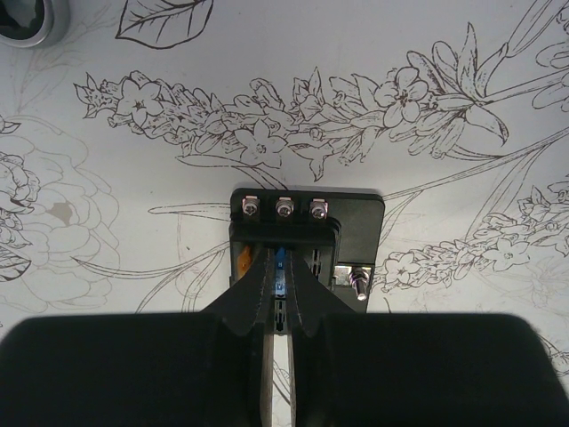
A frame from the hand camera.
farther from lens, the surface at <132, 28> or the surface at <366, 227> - The surface at <366, 227>
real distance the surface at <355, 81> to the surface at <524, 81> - 2.6 inches
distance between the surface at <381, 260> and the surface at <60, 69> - 6.6 inches
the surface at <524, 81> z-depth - 5.3 inches
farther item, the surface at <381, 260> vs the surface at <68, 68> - The surface at <381, 260>
